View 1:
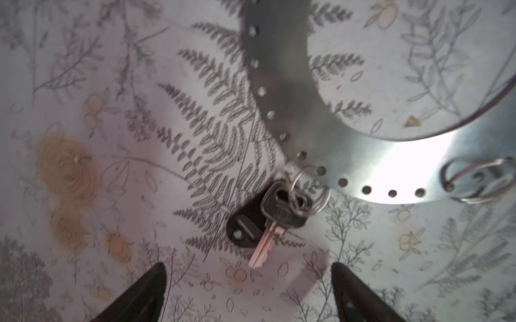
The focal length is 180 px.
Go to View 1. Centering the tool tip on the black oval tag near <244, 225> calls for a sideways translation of 0.3 centimetres left.
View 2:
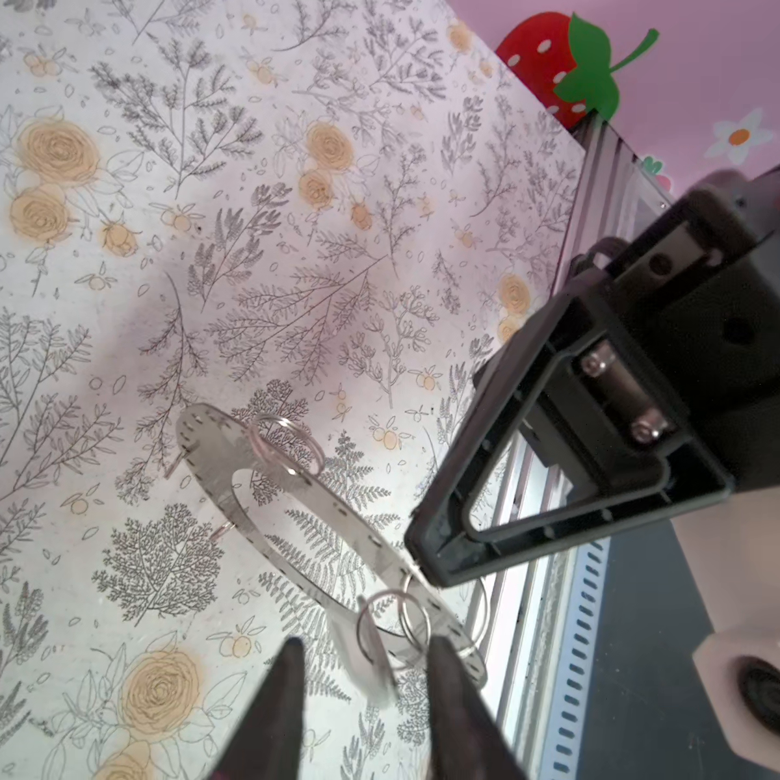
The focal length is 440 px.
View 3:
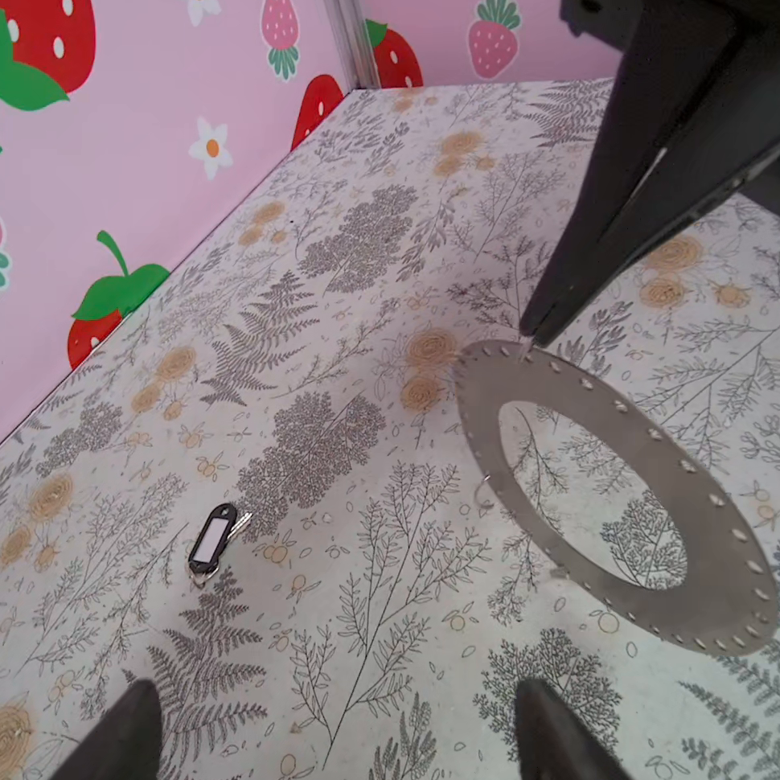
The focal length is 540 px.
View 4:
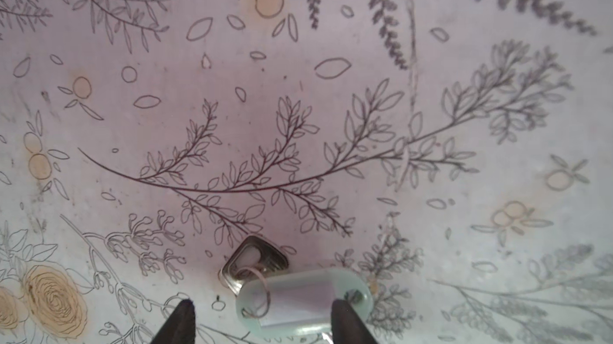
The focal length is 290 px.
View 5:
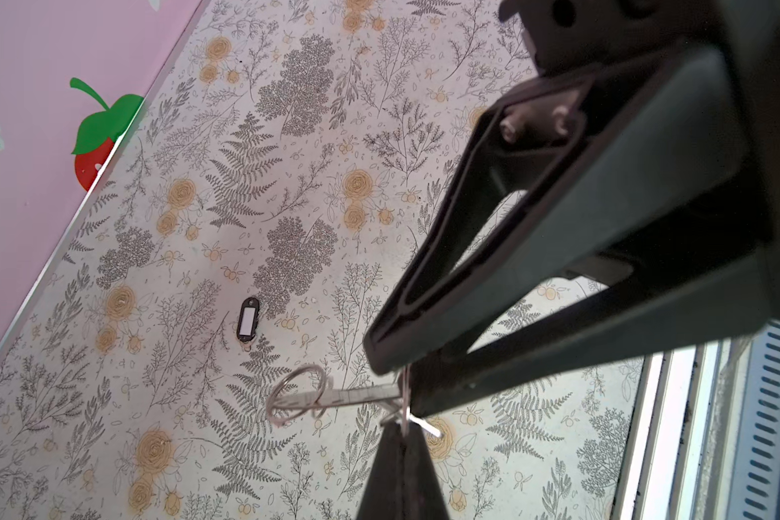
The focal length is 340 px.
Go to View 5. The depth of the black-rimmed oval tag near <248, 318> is 40.1 centimetres.
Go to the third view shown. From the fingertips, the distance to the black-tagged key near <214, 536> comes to 28.4 centimetres.
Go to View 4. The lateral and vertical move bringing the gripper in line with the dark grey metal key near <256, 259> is 0.2 centimetres left and 0.4 centimetres up.
